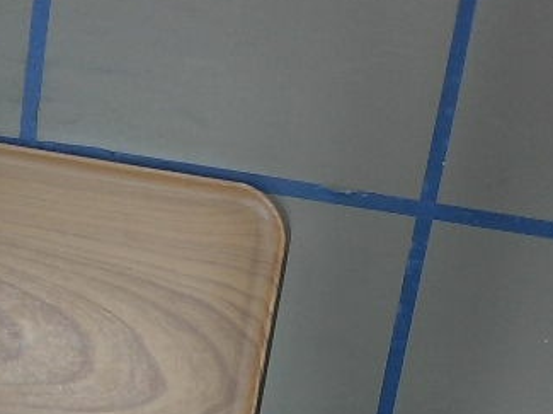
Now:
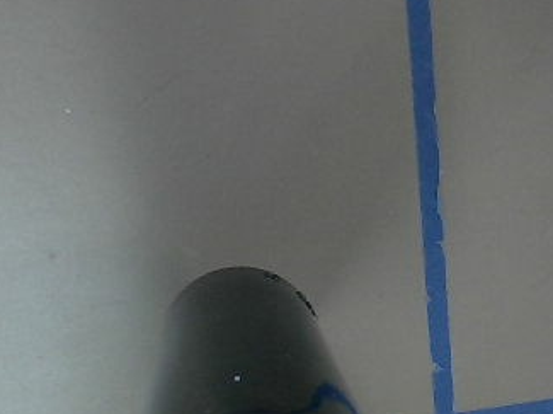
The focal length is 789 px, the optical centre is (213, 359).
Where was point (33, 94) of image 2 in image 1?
[526, 323]
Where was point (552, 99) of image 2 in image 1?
out of view
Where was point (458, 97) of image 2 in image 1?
out of view
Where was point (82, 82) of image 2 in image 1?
out of view
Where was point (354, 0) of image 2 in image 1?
out of view
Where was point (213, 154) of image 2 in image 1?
out of view
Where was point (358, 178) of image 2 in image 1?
out of view
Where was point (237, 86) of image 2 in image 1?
out of view
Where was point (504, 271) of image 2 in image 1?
out of view
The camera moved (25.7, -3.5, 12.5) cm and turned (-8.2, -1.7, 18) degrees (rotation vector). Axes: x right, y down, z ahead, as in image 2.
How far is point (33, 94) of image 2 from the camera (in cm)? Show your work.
In image 1: (526, 323)
Lens distortion: small
Without the rotation = (526, 323) rotated by (8.2, 1.7, -18) degrees = (516, 106)
Shift in x = 516 − 33 = 483 px
Pixels from centre = 516 − 213 = 303 px
Depth = (focal length × move right − pixels from centre × move ahead) / shift = (789 × 25.7 − 303 × 12.5) / 483 = (20277.3 − 3787.5) / 483 = 16489.8 / 483 = 34.1 cm
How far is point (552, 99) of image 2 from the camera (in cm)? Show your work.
In image 1: out of view, so can't triangulate
Depth by eye ≈ 34.5 cm
